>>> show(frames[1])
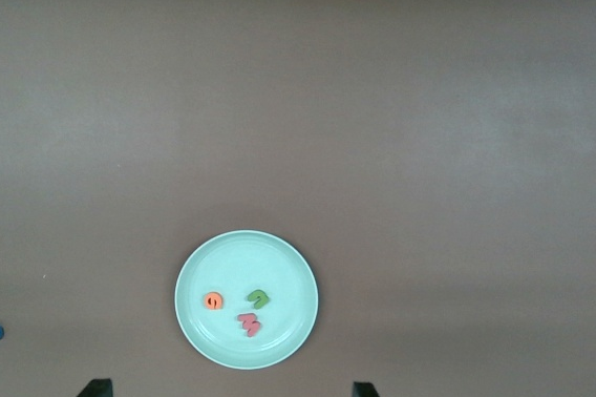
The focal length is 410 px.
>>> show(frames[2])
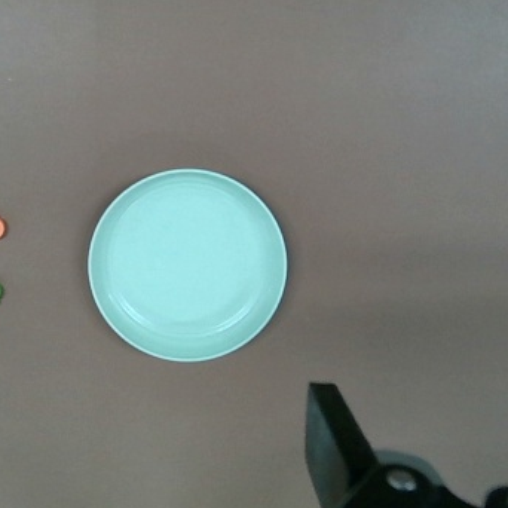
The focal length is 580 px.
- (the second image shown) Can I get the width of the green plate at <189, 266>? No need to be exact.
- Roughly 20 centimetres.
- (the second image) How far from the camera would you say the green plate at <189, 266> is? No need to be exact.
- It's about 59 centimetres away.
